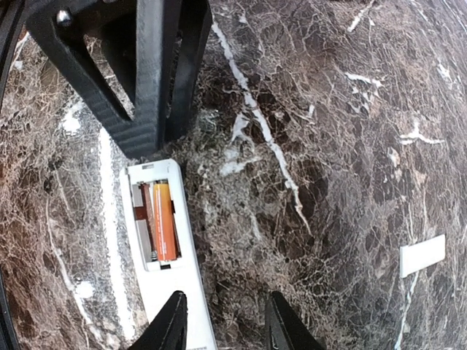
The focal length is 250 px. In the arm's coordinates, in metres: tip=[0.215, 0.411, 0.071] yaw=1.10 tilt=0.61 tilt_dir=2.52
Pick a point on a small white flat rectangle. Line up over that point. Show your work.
Small white flat rectangle: pixel (422, 255)
Spot straight below the gripper: (218, 271)
Offset right in the image ≈ 0.172 m
Offset up in the image ≈ -0.008 m, ignoring height (the point only appears above the landing spot because of the viewpoint)
Image right, in the arm's axes = (cos(yaw), sin(yaw)) = (cos(1.10), sin(1.10)) = (0.454, 0.891)
Image up, in the arm's axes = (-sin(yaw), cos(yaw)) = (-0.891, 0.454)
Move = offset right × image right + offset up × image up = 0.172 × (0.454, 0.891) + (-0.008) × (-0.891, 0.454) = (0.085, 0.150) m
Target = tip + move = (0.215, 0.411) + (0.085, 0.150) = (0.300, 0.561) m
Length of the move = √(0.085² + 0.150²) = 0.172 m
Lined up before moving (within 0.02 m)? 0.172 ≥ 0.02, so no
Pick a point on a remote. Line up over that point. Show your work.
Remote: pixel (164, 277)
Spot straight below the gripper: (218, 271)
Offset right in the image ≈ -0.032 m
Offset up in the image ≈ 0.001 m
Image right, in the arm's axes = (cos(yaw), sin(yaw)) = (cos(1.10), sin(1.10)) = (0.454, 0.891)
Image up, in the arm's axes = (-sin(yaw), cos(yaw)) = (-0.891, 0.454)
Move = offset right × image right + offset up × image up = -0.032 × (0.454, 0.891) + 0.001 × (-0.891, 0.454) = (-0.015, -0.028) m
Target = tip + move = (0.215, 0.411) + (-0.015, -0.028) = (0.200, 0.383) m
Length of the move = √((-0.015)² + (-0.028)²) = 0.032 m
Lined up before moving (within 0.02 m)? 0.032 ≥ 0.02, so no
